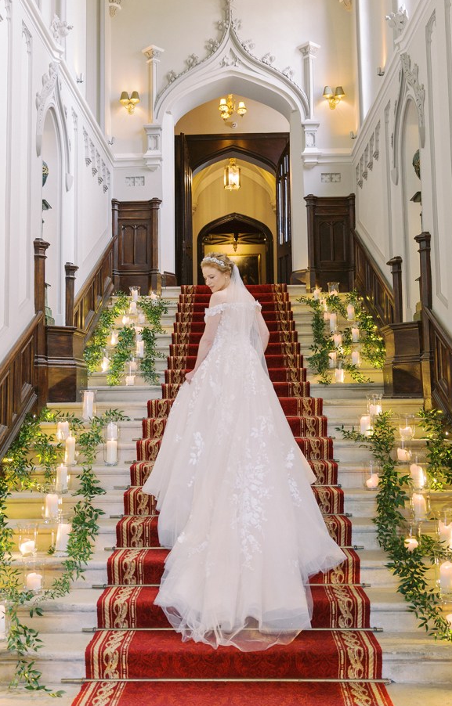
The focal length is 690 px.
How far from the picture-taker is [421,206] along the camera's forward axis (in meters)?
6.39

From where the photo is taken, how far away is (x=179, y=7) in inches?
422

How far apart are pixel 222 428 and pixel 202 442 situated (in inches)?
6.2

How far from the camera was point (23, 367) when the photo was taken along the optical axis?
5.43 metres

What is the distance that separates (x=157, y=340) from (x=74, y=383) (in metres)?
1.85

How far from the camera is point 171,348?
290 inches

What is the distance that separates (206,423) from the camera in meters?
3.63

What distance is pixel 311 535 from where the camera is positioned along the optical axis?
3.44 metres

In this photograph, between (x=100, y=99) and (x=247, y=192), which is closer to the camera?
(x=100, y=99)

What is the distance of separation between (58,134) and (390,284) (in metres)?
4.01

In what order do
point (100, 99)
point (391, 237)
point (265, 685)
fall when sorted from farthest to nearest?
point (100, 99) > point (391, 237) > point (265, 685)

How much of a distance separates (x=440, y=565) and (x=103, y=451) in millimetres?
2493

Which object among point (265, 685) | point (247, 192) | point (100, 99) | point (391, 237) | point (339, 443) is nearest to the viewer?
point (265, 685)

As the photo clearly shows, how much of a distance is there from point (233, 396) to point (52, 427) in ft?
7.22

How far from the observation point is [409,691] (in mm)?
3114

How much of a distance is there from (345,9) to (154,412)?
8.04 m

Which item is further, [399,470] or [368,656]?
[399,470]

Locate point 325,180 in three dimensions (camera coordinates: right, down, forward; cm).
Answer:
(154, -267, 1057)

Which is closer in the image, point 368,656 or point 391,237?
point 368,656

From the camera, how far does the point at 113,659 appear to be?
3.24 meters

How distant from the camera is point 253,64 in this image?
10.7 metres

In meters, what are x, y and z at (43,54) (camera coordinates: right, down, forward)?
(-1.78, -2.91, 6.67)

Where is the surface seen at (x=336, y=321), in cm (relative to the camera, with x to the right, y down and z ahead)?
(126, -36, 786)
